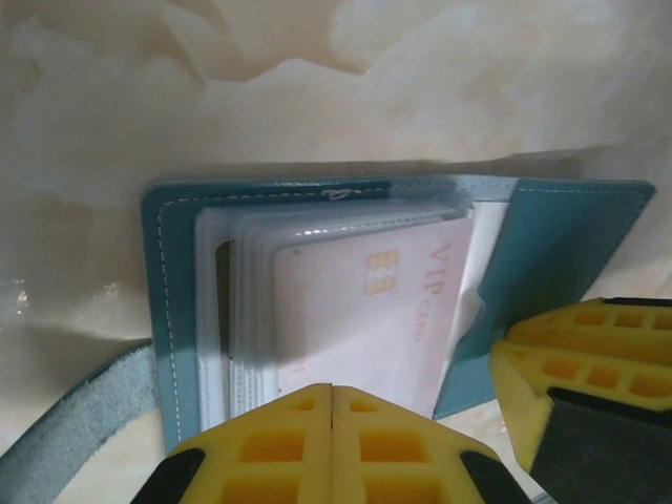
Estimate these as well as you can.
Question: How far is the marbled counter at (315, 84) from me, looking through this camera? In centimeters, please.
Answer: Roughly 8.9 centimeters

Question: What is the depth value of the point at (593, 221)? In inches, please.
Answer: Roughly 5.9 inches

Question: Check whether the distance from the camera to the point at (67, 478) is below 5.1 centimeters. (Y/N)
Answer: N

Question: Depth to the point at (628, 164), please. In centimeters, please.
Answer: Roughly 14.9 centimeters

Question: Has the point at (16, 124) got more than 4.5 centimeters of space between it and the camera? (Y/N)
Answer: Y

